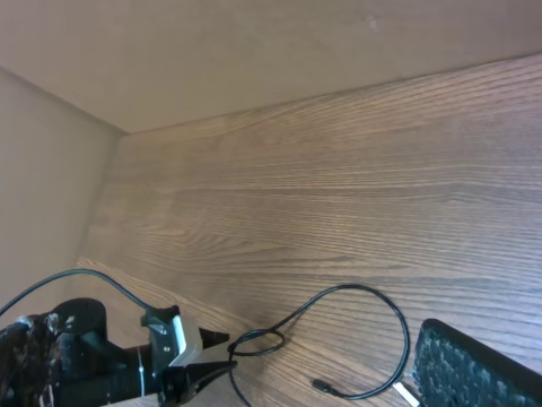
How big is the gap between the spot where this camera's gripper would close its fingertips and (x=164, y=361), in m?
0.34

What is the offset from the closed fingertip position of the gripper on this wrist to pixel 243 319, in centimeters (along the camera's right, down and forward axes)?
(-3.5, 14.5, 47.3)

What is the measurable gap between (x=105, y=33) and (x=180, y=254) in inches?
16.46

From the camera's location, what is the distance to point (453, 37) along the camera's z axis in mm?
435

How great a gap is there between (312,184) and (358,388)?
280 millimetres

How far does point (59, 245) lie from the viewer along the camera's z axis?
3.250 feet

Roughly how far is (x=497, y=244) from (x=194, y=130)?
0.63 m

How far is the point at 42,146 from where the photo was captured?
94.1 cm

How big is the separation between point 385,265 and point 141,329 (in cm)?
50.9

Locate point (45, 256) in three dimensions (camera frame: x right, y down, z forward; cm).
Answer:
(-62.7, 14.6, 96.6)

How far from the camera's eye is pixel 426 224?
443mm

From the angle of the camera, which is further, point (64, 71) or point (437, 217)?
point (64, 71)

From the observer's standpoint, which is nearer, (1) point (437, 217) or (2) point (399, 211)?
(1) point (437, 217)

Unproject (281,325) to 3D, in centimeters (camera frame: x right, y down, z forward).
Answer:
(1.4, 17.1, 52.0)

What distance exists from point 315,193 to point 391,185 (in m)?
0.11

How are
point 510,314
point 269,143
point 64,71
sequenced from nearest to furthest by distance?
point 510,314
point 269,143
point 64,71

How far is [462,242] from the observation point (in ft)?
1.36

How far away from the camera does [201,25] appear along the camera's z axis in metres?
0.51

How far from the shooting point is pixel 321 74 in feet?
1.83

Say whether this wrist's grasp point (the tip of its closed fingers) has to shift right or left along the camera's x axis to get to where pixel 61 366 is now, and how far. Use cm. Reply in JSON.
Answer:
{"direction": "left", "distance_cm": 20.0}

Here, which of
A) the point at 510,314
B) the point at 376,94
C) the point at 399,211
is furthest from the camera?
the point at 376,94

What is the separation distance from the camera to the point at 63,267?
3.287 ft

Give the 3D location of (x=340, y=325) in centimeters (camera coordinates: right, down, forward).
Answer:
(8.6, 15.2, 46.8)

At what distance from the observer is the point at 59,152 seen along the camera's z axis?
976 millimetres

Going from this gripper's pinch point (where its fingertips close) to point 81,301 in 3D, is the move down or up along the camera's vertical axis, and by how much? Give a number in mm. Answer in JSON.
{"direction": "down", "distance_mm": 72}

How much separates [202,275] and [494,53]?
533 mm

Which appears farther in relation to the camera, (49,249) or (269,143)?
(49,249)
